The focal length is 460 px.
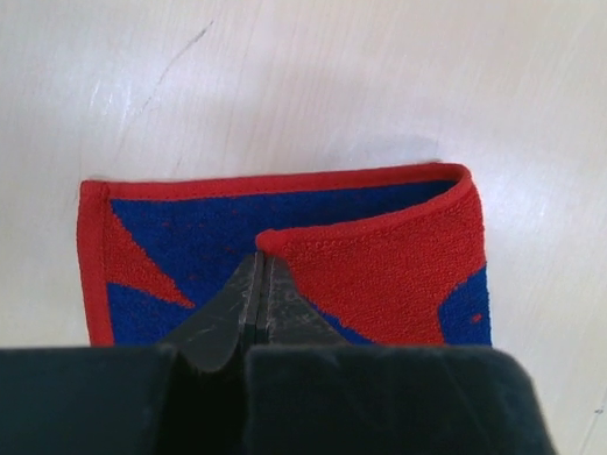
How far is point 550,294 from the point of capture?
0.661 ft

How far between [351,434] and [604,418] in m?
0.243

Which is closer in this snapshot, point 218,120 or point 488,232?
point 218,120

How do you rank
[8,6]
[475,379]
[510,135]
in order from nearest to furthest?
[475,379] < [8,6] < [510,135]

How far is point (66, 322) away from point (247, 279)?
0.103 m

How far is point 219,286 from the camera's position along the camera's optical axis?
0.572ft

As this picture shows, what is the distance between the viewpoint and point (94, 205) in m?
0.167

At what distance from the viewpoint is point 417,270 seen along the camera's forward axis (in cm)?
17.7

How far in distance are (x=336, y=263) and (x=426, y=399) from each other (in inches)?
5.41

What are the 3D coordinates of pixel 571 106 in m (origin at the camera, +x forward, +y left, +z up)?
(0.186, -0.108, 0.049)

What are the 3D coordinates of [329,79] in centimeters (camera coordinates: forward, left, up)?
(17.2, -1.0, 5.6)

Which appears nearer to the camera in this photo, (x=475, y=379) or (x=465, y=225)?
(x=475, y=379)

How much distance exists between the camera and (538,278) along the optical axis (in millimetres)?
199

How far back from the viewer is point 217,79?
0.547 feet

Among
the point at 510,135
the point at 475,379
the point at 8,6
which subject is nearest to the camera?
the point at 475,379

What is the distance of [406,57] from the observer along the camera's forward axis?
6.84 inches

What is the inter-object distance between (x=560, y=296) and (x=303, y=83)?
0.471 ft

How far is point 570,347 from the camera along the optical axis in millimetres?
208

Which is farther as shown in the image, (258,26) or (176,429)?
(258,26)

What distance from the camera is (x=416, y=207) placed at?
0.567 feet

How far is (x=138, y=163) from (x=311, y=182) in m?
0.066

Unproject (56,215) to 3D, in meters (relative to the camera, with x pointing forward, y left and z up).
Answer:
(0.169, 0.094, 0.004)
